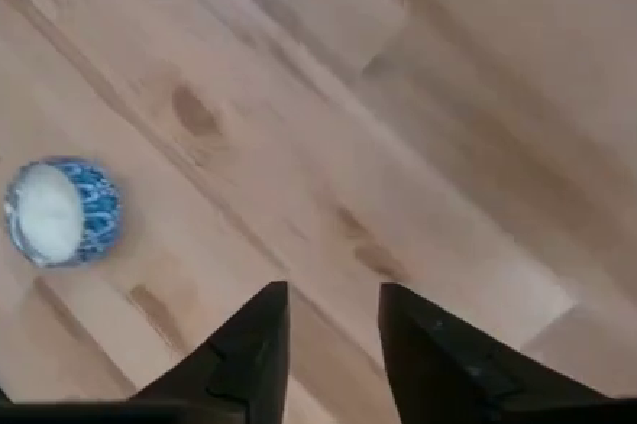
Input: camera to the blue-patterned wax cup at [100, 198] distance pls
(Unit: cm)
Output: In this image, the depth of the blue-patterned wax cup at [100, 198] is roughly 25.7 centimeters.
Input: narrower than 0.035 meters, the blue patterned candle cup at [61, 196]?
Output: No.
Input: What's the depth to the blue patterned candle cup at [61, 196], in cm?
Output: From the viewpoint of this photo, the blue patterned candle cup at [61, 196] is 25.3 centimeters away.
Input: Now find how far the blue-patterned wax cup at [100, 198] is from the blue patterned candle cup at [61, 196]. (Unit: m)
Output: The straight-line distance between the blue patterned candle cup at [61, 196] and the blue-patterned wax cup at [100, 198] is 0.020 meters.
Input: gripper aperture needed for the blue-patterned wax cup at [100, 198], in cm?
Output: The real-world width of the blue-patterned wax cup at [100, 198] is close to 6.7 centimeters.
